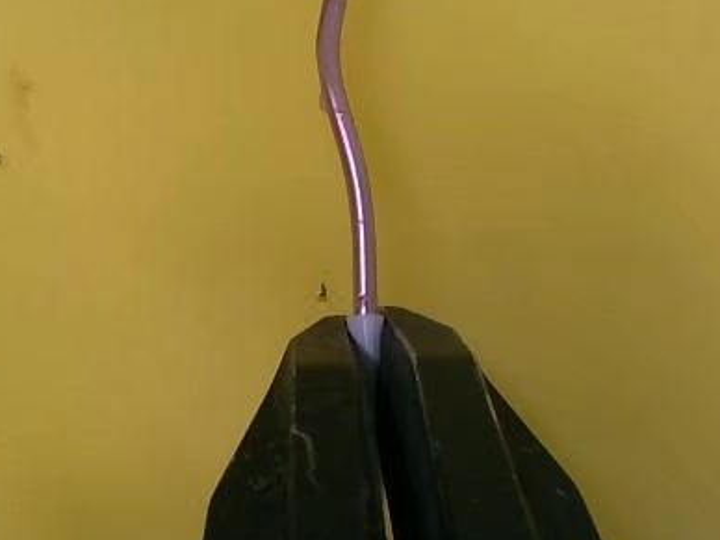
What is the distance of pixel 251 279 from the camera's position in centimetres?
10.6

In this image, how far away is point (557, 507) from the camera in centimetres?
6.7

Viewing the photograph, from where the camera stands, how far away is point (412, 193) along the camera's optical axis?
10.7cm

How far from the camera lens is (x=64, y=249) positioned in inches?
4.19

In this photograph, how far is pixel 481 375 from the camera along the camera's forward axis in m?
0.080

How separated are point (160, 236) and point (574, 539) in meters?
0.070

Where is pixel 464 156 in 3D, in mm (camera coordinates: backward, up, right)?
(-108, 17, 15)

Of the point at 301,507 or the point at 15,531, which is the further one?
the point at 15,531

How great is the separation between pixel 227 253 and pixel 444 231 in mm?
32

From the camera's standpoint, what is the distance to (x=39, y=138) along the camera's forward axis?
108mm

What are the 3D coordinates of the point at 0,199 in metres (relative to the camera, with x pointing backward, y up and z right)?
(-0.107, 0.011, -0.055)

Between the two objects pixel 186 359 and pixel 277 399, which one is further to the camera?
pixel 186 359

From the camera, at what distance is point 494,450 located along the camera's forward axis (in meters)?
0.071

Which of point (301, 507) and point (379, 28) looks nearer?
point (301, 507)

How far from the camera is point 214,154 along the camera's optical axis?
107 millimetres

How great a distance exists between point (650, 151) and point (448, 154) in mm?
30

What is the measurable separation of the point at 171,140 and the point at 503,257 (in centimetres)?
5.2

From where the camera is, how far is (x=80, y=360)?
0.105 metres

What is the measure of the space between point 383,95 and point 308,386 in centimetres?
5.0

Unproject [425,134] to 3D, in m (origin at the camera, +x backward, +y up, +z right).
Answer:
(-0.108, 0.020, 0.009)

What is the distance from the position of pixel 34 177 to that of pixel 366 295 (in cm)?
5.4
